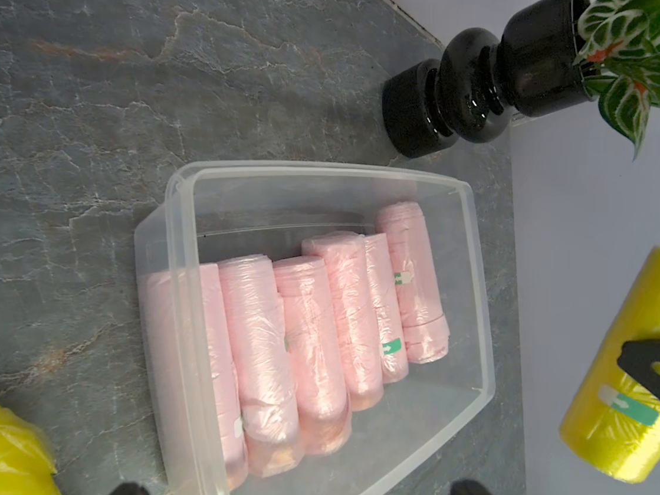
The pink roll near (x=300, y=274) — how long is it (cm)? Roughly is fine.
14
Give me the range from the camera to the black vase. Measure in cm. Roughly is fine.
39
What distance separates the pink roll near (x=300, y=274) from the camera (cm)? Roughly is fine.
28
